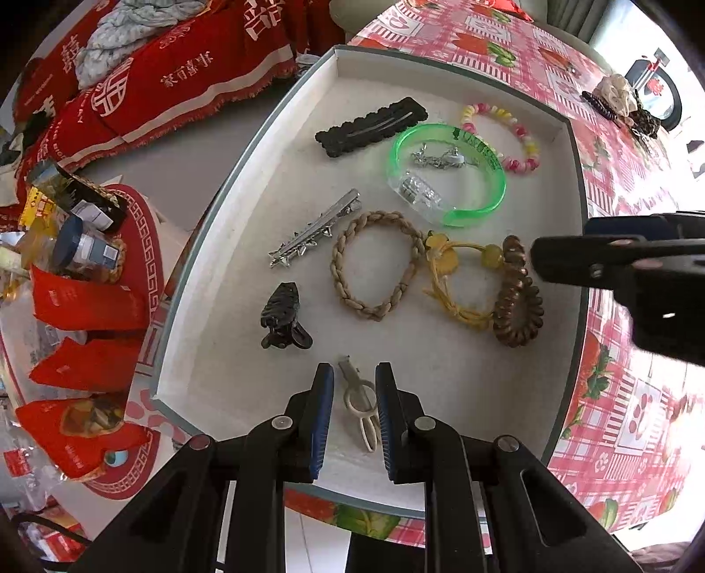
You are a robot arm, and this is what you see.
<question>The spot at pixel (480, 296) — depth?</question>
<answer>Around 14.4 centimetres.</answer>
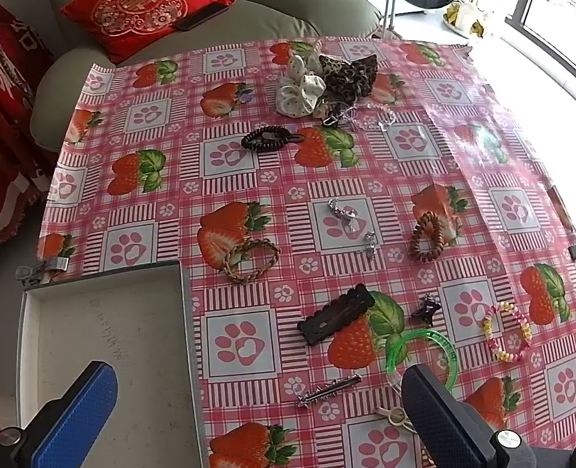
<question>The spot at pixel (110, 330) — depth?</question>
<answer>Around 32.0 centimetres.</answer>
